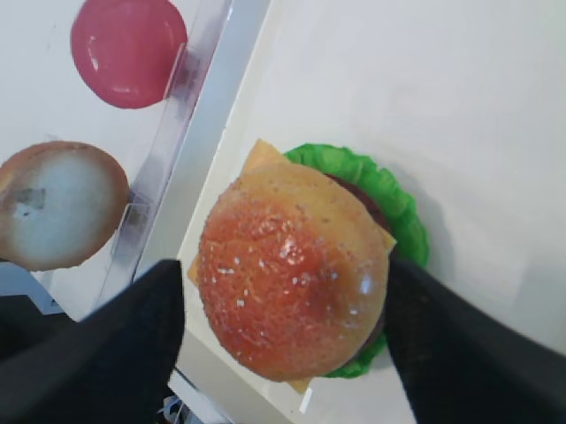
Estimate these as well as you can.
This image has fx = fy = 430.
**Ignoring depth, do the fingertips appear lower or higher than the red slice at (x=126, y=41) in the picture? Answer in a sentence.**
The fingertips are lower in the picture.

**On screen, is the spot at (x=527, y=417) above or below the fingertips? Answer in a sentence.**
In the picture, the spot at (x=527, y=417) is below the fingertips.

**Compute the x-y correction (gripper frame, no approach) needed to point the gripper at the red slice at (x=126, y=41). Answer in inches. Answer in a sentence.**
To center the red slice at (x=126, y=41) on the tool axis, the gripper moves 4.0 in to the left and 2.3 in up.

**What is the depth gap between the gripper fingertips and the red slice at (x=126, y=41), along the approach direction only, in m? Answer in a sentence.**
The fingertips would come level with the red slice at (x=126, y=41) after a forward move of 0.196 m.

